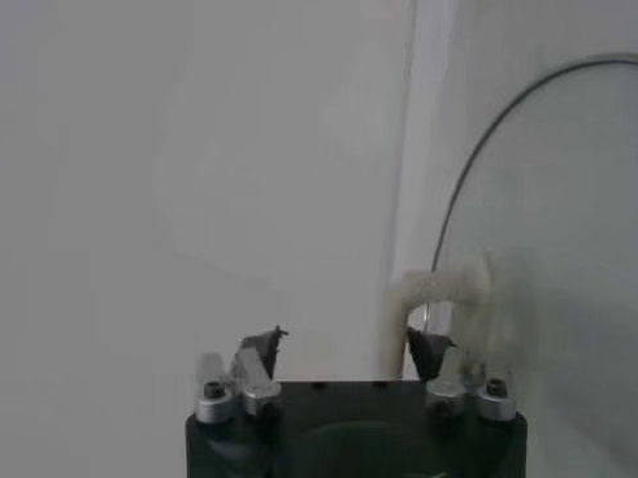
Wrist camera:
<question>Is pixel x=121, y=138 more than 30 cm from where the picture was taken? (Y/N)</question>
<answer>Y</answer>
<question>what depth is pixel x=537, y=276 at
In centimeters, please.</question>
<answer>Approximately 20.8 cm.</answer>
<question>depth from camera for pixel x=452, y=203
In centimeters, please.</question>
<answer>33.0 cm from the camera.</answer>
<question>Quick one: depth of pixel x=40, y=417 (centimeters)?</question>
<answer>46.0 cm.</answer>
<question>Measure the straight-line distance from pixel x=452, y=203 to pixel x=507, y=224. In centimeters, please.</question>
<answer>Straight line: 8.9 cm.</answer>
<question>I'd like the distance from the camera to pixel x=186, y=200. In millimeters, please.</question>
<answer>The camera is 474 mm from pixel x=186, y=200.</answer>
